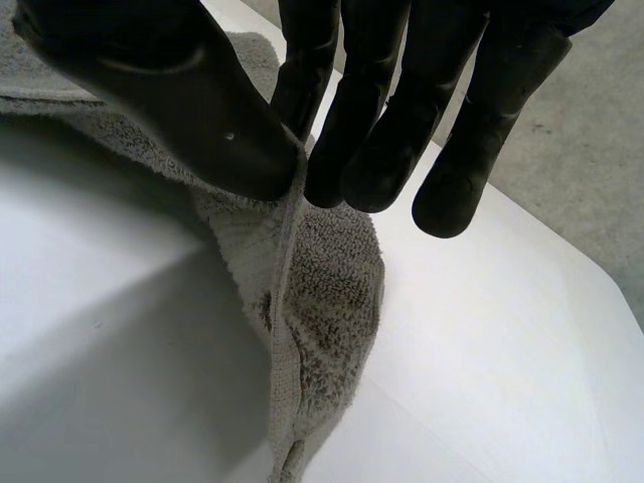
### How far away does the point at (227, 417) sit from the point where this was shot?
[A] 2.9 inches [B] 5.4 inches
[B]

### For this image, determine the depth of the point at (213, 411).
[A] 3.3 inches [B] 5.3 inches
[B]

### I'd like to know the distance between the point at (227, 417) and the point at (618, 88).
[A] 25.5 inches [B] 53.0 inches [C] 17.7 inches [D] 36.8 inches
[A]

